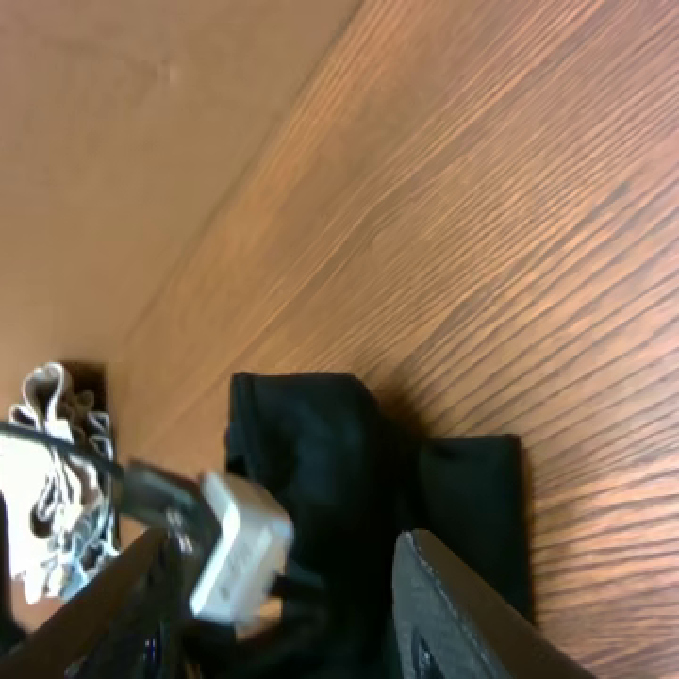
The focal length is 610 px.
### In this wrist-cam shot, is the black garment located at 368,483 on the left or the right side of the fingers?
right

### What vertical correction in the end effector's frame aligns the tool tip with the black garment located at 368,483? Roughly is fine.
down: 0.14 metres

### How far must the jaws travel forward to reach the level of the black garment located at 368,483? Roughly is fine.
0.20 metres

